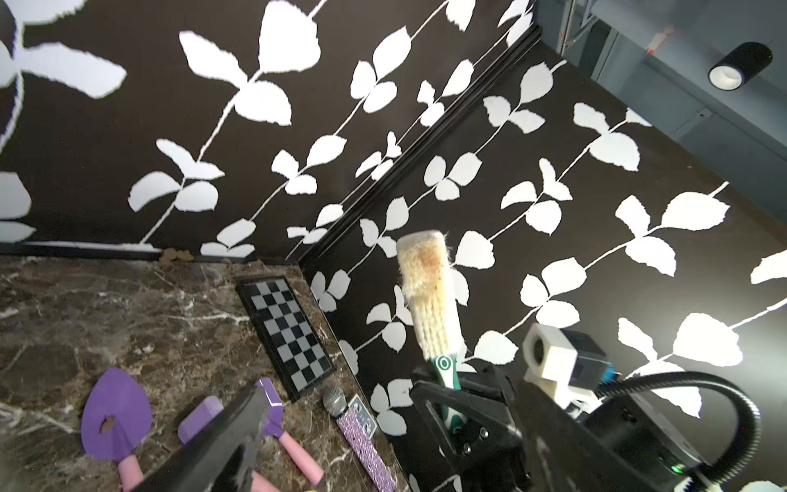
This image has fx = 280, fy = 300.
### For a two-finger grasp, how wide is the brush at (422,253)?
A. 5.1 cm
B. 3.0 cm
B.

